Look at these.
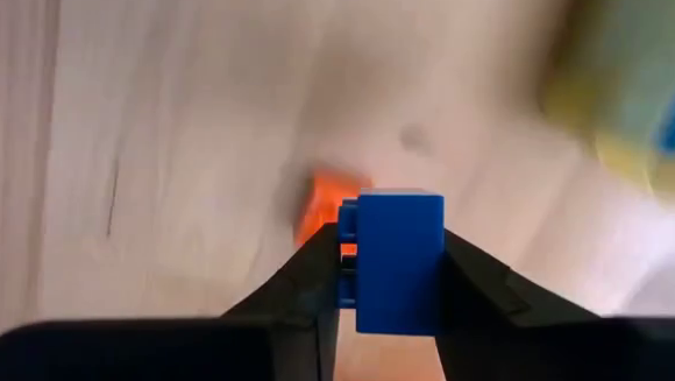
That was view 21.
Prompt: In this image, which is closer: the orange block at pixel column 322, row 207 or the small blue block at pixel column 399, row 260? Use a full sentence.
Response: Of the orange block at pixel column 322, row 207 and the small blue block at pixel column 399, row 260, the one in front from the camera's view is the small blue block.

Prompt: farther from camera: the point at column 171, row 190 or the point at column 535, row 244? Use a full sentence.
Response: Between the point at column 535, row 244 and the point at column 171, row 190, the one that lies farther from the camera is the point at column 535, row 244.

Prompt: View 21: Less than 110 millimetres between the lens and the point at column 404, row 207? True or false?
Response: True

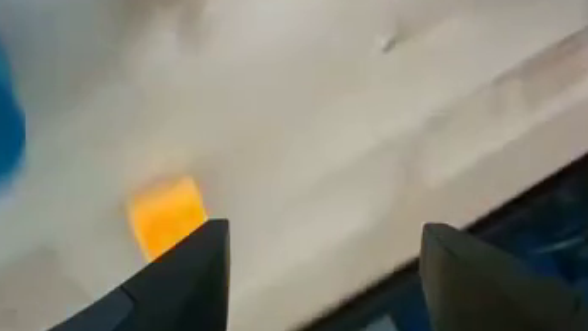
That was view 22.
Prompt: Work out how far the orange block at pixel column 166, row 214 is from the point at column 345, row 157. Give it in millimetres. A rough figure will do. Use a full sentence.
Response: The orange block at pixel column 166, row 214 and the point at column 345, row 157 are 104 millimetres apart.

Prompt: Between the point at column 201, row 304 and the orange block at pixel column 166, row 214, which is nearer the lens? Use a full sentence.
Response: Of the orange block at pixel column 166, row 214 and the point at column 201, row 304, nearest the camera position is the point at column 201, row 304.

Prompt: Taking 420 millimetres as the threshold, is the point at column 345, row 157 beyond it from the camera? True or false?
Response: False

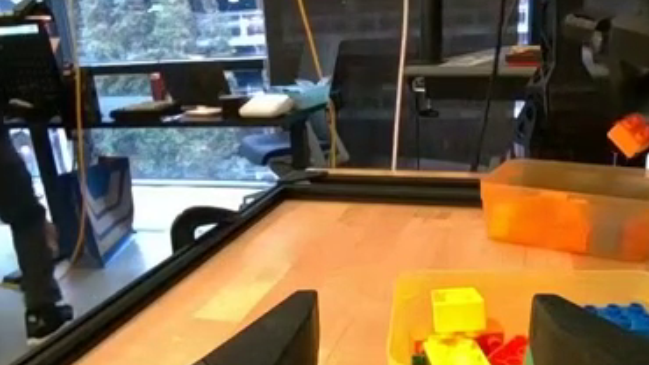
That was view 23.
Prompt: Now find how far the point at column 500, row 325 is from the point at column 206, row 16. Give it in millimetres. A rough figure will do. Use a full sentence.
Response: In the real scene, the point at column 206, row 16 and the point at column 500, row 325 are separated by 3278 millimetres, point to point.

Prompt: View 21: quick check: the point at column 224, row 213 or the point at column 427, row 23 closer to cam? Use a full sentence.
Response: When the point at column 224, row 213 and the point at column 427, row 23 are compared by distance to the camera, the closer is the point at column 427, row 23.

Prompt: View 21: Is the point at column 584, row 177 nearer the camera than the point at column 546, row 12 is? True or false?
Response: False

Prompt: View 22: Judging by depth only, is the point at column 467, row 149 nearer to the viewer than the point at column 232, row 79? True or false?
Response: False

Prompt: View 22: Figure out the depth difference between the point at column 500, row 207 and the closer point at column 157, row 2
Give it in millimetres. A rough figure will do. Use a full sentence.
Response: Depth-wise, the point at column 500, row 207 exceeds the point at column 157, row 2 by 149 millimetres.

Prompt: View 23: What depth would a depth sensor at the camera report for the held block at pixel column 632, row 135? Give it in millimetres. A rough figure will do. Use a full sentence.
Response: The estimated depth of the held block at pixel column 632, row 135 from the camera is 522 millimetres.

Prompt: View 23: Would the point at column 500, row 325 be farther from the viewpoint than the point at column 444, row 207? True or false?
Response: False

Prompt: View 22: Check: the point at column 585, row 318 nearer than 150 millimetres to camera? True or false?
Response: True

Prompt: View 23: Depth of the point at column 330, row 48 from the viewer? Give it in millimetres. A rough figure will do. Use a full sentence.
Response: In camera coordinates, the point at column 330, row 48 has a depth of 3157 millimetres.

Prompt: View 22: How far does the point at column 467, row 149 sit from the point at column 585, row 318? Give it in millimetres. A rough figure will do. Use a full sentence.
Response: From the point at column 585, row 318 to the point at column 467, row 149 it is 279 millimetres.

